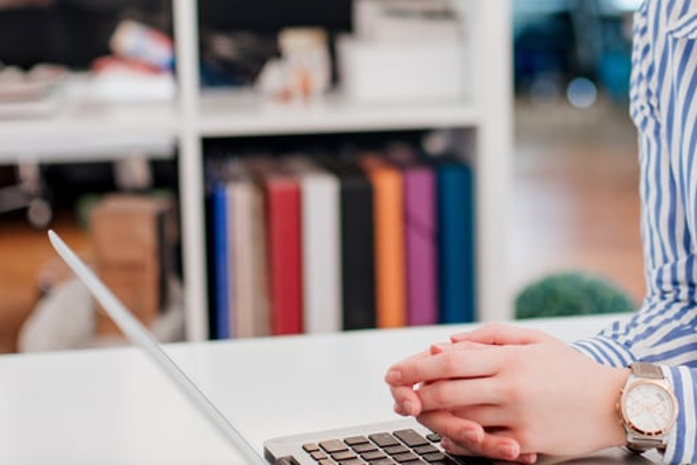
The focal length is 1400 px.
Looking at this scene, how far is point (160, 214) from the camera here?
9.15 feet

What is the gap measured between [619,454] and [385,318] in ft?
4.93

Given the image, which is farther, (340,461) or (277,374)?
(277,374)

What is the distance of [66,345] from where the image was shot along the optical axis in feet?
8.88

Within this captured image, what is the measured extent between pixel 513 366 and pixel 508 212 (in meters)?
1.52

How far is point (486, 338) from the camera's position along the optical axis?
998mm

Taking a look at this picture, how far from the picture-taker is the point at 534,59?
8631 mm

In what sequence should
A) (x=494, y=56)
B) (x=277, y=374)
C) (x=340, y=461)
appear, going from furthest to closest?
(x=494, y=56), (x=277, y=374), (x=340, y=461)

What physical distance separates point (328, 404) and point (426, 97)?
1.44 m

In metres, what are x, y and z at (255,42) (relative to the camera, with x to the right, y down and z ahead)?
(-0.21, -0.44, 3.24)

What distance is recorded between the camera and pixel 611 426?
0.92 metres

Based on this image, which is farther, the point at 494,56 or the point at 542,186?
the point at 542,186

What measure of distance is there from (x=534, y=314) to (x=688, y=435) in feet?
5.22

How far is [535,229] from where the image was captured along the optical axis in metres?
5.29

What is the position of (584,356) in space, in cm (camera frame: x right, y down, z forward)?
(16, 8, 95)

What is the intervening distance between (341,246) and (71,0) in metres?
3.15

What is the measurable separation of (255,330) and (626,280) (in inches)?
88.7

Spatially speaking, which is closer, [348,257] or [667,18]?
[667,18]

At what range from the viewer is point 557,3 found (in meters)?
9.06

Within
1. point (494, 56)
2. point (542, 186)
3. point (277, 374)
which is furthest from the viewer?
point (542, 186)

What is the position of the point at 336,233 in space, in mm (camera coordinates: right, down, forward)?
(-19, 1, 2381)

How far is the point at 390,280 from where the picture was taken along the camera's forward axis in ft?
7.88

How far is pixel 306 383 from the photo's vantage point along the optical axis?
3.75 feet
